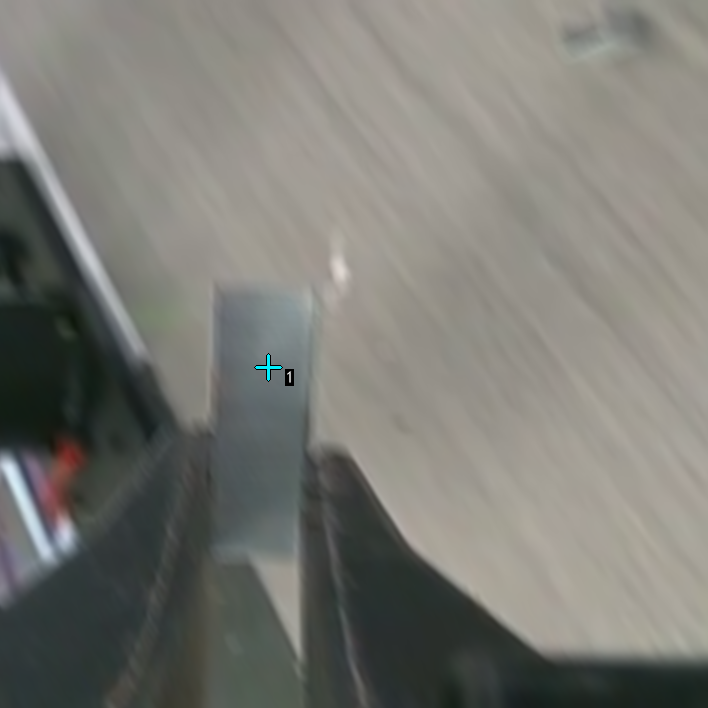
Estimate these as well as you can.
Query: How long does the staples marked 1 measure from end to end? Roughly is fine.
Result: 3 cm.
